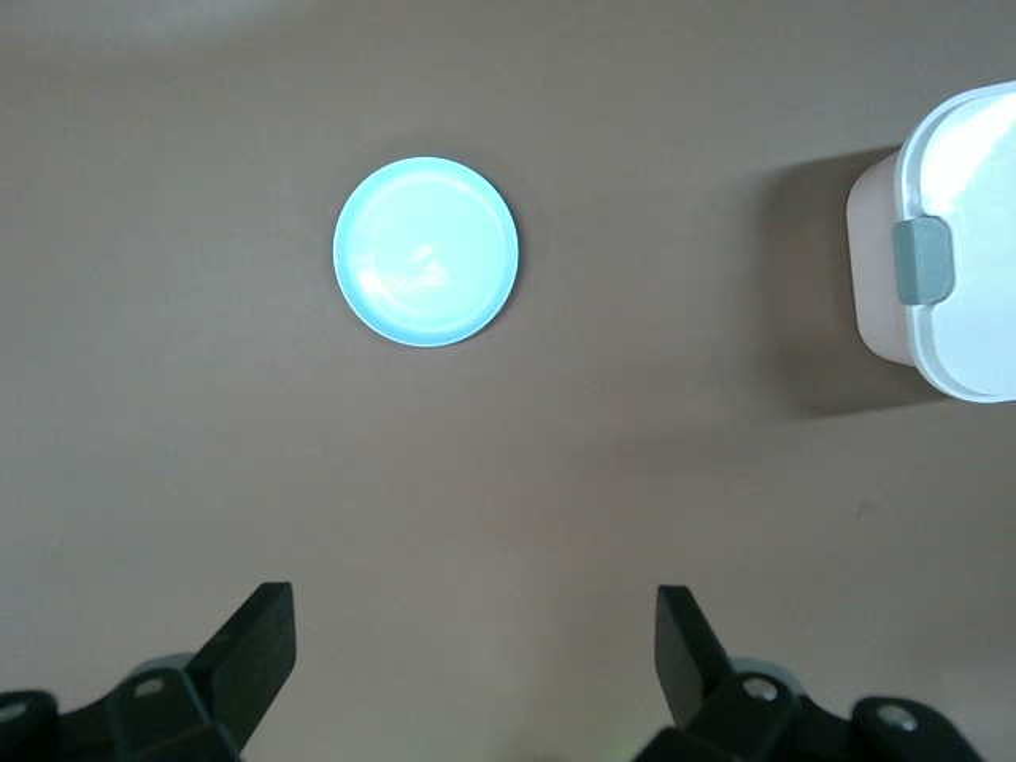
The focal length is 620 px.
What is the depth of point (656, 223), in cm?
61.8
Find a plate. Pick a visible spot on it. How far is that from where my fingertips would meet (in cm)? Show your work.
Where the fingertips would meet: pixel (474, 620), depth ~ 16.4 cm
Plate: pixel (424, 230), depth ~ 62.1 cm
Ahead = object depth - fingertip depth = 62.1 - 16.4 = 45.7 cm
Right of the fingertips ~ -7.9 cm
Down from the fingertips ~ -22.1 cm
Distance = sqrt(ahead**2 + right**2 + down**2) = sqrt(45.7**2 + (-7.9)**2 + (-22.1)**2) = 51.4 cm
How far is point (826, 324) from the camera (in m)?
0.62
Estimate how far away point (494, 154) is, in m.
0.61
